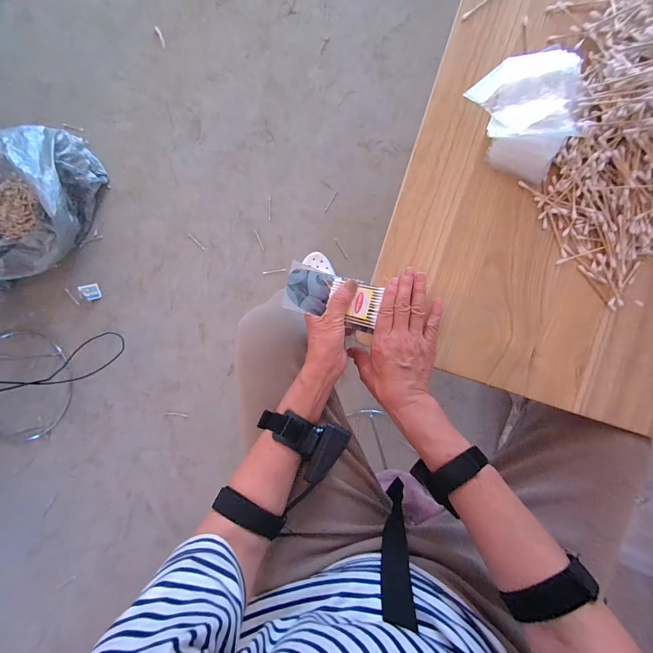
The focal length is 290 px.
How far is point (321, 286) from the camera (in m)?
0.370
